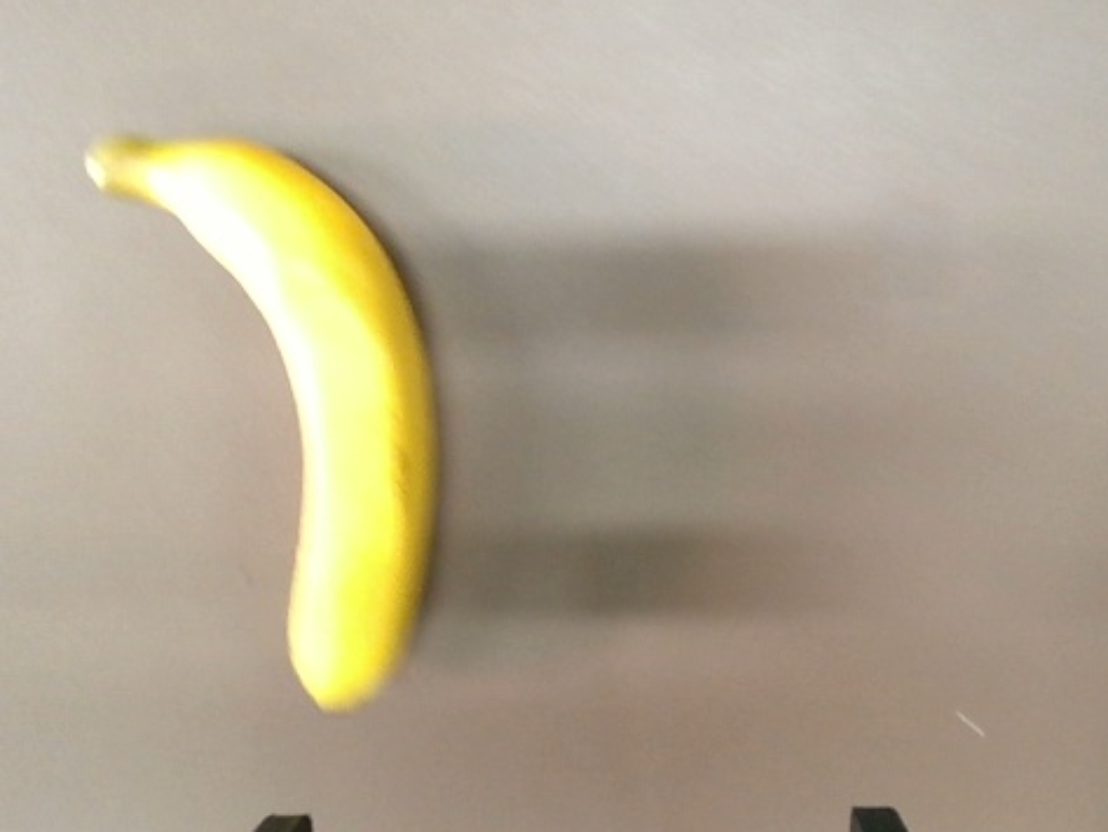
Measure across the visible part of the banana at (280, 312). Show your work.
Actual size ~ 16.1 cm
Edges: (209, 141), (411, 628)
Size in pixels = sqrt((411 - 209)**2 + (628 - 141)**2) = 527 px
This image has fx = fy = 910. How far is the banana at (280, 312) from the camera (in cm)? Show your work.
Distance = focal length * actual size / size in pixels = 910 * 16.1 / 527 = 27.8 cm
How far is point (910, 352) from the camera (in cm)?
28.5
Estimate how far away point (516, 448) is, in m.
0.303
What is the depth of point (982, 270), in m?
0.275
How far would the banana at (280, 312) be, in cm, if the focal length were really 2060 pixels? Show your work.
Distance = focal length * actual size / size in pixels = 2060 * 16.1 / 527 = 62.9 cm
